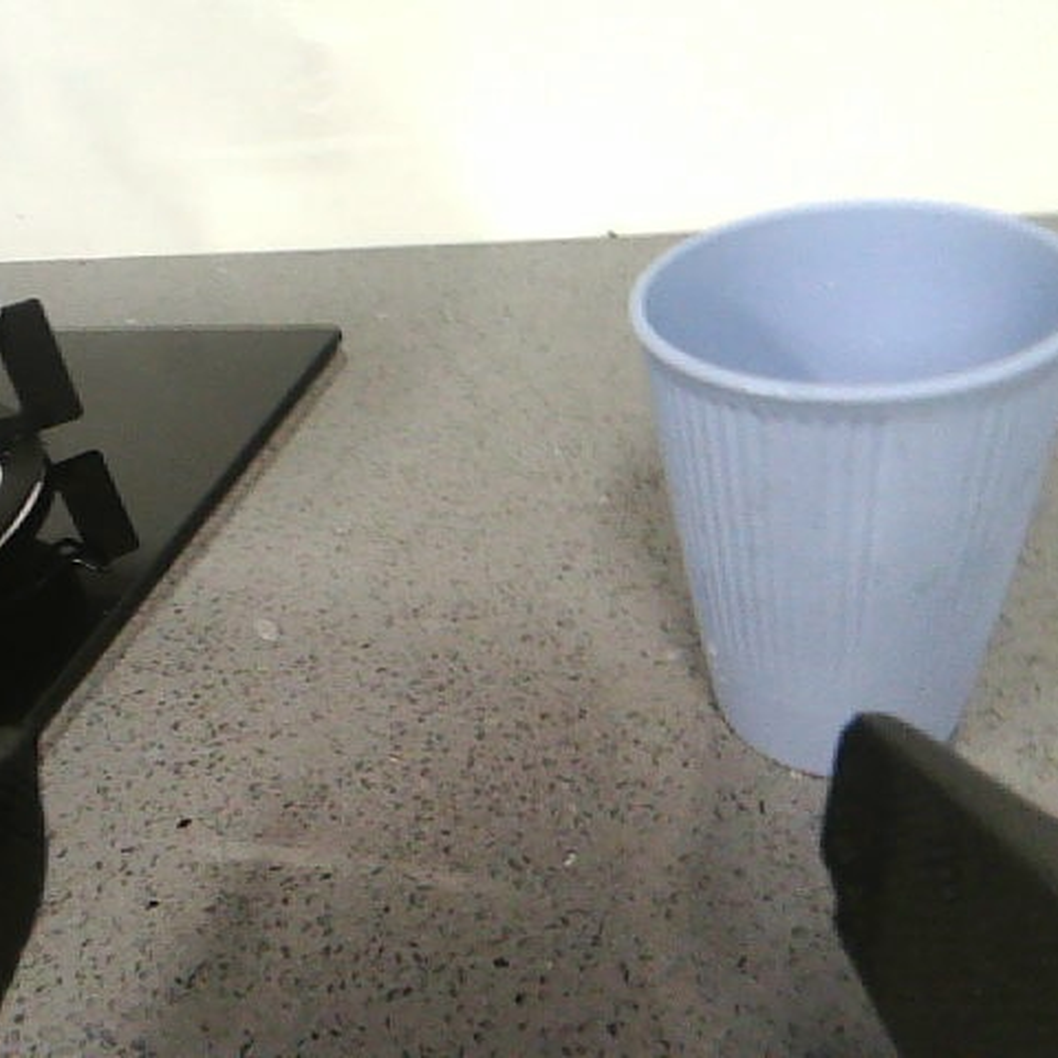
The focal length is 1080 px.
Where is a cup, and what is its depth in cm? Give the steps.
Pixel: (862, 362)
Endpoints: (845, 204), (957, 721)
Apparent span = √((957 - 845)² + (721 - 204)²) = 529 px
Physical span ≈ 11.4 cm
Depth = focal length · physical span / apparent span = 1080 · 11.4 / 529 = 23.3 cm
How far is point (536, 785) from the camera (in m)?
0.255
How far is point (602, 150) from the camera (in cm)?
50.0
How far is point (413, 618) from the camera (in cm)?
31.3
